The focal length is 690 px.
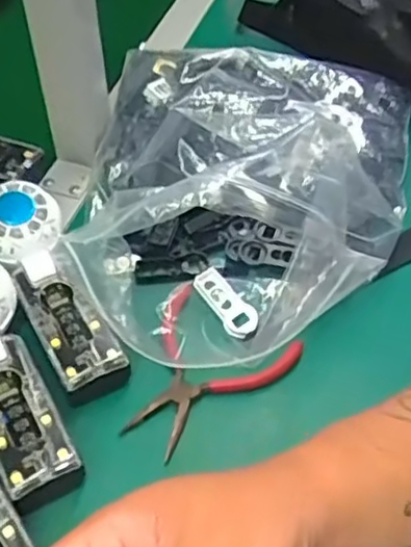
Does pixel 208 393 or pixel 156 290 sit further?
pixel 156 290

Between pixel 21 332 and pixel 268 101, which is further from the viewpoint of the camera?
pixel 268 101

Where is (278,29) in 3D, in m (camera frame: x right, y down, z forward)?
(0.074, -0.249, 0.703)

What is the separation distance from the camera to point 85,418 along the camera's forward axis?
437 mm

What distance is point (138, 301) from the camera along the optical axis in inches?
19.27

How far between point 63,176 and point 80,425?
0.24 metres

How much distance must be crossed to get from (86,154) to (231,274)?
17.3cm

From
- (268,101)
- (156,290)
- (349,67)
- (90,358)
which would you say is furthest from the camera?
(349,67)

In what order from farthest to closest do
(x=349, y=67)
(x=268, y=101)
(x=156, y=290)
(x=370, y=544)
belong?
1. (x=349, y=67)
2. (x=268, y=101)
3. (x=156, y=290)
4. (x=370, y=544)

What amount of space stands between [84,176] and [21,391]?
8.85 inches

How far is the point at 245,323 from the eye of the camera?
1.578ft

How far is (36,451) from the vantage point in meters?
0.40

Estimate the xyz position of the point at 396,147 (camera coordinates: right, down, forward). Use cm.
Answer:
(16.2, -10.7, 58.4)

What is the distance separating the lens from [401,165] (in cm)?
56.9

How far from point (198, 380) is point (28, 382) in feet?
0.35

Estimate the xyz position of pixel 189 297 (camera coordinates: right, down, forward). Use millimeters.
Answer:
(-11, 17, 493)

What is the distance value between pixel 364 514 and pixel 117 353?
18.4 centimetres

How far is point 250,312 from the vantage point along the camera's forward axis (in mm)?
485

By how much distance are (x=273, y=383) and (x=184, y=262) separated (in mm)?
120

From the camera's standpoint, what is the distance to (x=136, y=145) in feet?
1.83

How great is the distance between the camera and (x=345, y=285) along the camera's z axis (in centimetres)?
47.2

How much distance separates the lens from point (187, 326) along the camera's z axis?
1.570ft
